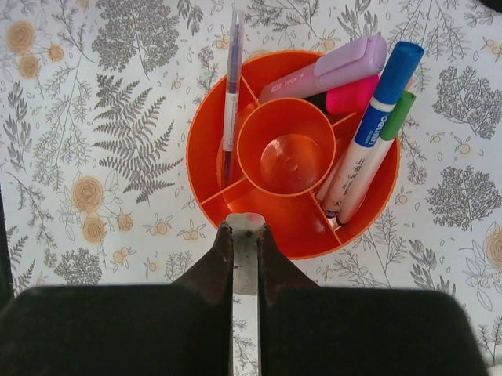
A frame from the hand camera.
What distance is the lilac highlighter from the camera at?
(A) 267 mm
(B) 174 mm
B
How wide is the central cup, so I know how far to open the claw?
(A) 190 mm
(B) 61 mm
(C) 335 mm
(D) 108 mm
B
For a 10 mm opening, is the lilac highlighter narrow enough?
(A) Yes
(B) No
B
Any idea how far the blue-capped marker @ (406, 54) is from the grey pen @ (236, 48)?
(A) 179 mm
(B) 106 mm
B
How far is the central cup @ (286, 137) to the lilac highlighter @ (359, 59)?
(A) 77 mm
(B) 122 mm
A
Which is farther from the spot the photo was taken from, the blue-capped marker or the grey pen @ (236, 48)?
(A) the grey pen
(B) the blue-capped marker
A
